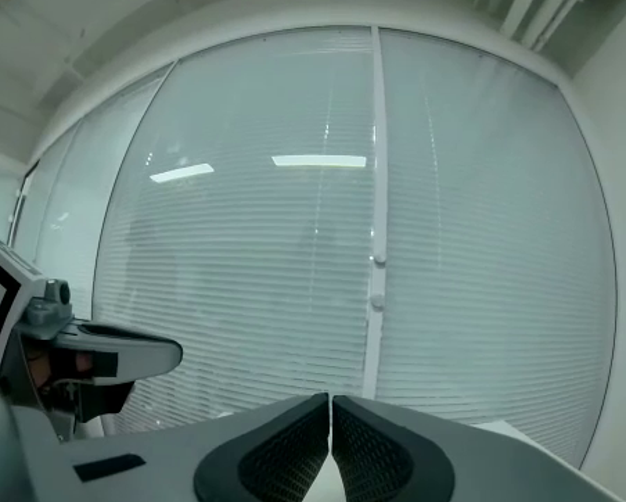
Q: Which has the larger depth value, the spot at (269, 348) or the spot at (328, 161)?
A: The spot at (328, 161), I'd say.
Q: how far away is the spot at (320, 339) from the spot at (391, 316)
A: Roughly 18.3 cm.
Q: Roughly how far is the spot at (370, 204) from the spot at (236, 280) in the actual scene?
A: Best guess: 40.9 cm.
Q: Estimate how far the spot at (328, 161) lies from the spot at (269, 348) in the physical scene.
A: Somewhere around 53.7 cm.
